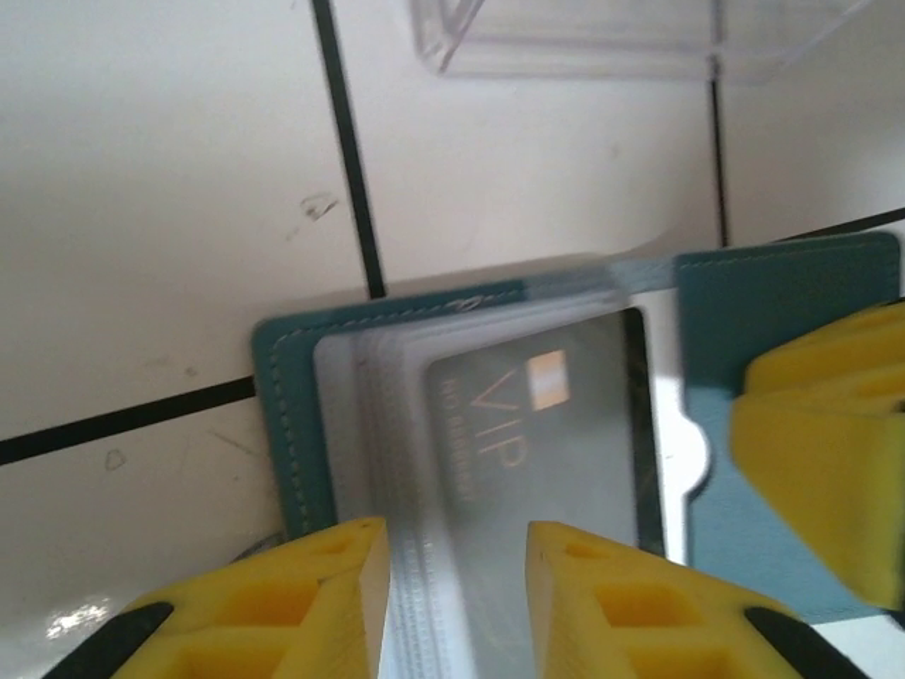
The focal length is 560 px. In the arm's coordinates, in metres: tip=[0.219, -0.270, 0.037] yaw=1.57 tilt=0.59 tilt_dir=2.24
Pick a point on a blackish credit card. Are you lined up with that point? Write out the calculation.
Blackish credit card: pixel (566, 425)
Where the gripper would land: (425, 517)
Gap right in the image ≈ 0.031 m
Gap up in the image ≈ 0.015 m
Image right, in the arm's axes = (cos(yaw), sin(yaw)) = (cos(1.57), sin(1.57)) = (0.001, 1.000)
Image up, in the arm's axes = (-sin(yaw), cos(yaw)) = (-1.000, 0.001)
Move = gap right × image right + gap up × image up = 0.031 × (0.001, 1.000) + 0.015 × (-1.000, 0.001) = (-0.015, 0.031) m
Target = tip + move = (0.219, -0.270) + (-0.015, 0.031) = (0.204, -0.239) m
Length of the move = √((-0.015)² + 0.031²) = 0.034 m
Lined up (within 0.02 m)? 0.034 ≥ 0.02, so no
